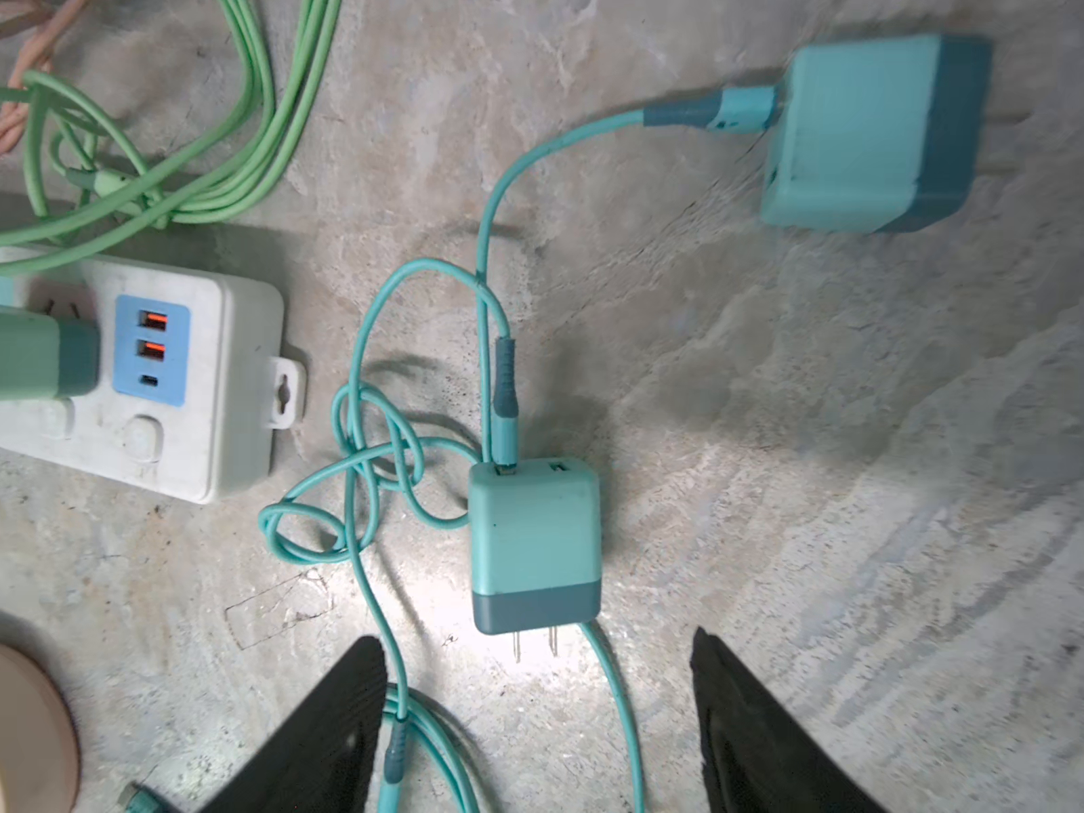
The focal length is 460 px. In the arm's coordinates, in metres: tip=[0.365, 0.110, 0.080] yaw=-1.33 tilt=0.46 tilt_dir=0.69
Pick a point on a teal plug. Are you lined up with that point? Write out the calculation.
Teal plug: at (534, 549)
Spot straight below the gripper: (561, 569)
Error right in the image ≈ -0.008 m
Error up in the image ≈ 0.006 m
Image right, in the arm's axes = (cos(yaw), sin(yaw)) = (cos(-1.33), sin(-1.33)) = (0.238, -0.971)
Image up, in the arm's axes = (-sin(yaw), cos(yaw)) = (0.971, 0.238)
Move = error right × image right + error up × image up = -0.008 × (0.238, -0.971) + 0.006 × (0.971, 0.238) = (0.004, 0.009) m
Goal = tip + move = (0.365, 0.110) + (0.004, 0.009) = (0.369, 0.119) m
Length of the move = √(0.004² + 0.009²) = 0.010 m
Lined up (within 0.02 m)? 0.010 < 0.02, so yes
